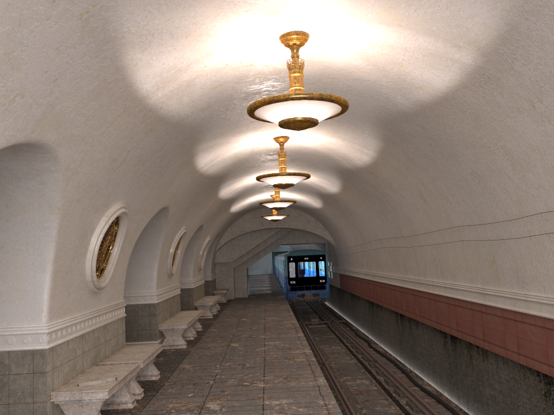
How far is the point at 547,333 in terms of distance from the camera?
6.66 metres

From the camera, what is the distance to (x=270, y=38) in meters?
5.66

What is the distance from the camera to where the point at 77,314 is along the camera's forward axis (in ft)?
23.0

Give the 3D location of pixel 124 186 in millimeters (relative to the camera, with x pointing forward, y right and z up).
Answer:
(7529, -2008, 272)

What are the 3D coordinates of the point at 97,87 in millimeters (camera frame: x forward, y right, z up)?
(4853, -1532, 1023)

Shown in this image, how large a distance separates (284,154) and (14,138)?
259 inches

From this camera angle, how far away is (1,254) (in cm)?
600

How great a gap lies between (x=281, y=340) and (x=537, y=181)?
7.69 meters

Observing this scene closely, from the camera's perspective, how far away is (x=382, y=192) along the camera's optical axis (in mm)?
11992

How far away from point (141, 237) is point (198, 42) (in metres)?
7.20

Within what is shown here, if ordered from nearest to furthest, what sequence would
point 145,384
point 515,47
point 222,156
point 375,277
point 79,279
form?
point 515,47
point 79,279
point 145,384
point 222,156
point 375,277

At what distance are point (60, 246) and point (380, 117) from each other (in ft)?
14.9

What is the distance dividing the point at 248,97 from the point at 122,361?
13.0 feet

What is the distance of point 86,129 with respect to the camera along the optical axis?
5.32m

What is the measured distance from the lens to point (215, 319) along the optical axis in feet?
57.2

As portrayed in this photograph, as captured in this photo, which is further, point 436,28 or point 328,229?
point 328,229

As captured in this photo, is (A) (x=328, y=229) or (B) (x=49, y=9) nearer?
(B) (x=49, y=9)

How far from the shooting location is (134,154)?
701cm

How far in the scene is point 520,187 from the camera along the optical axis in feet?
21.2

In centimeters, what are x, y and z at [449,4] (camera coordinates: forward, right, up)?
(455, 139, 163)

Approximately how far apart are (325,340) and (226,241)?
6.90 meters

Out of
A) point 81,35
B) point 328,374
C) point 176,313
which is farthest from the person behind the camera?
point 176,313

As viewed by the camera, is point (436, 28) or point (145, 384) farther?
point (145, 384)
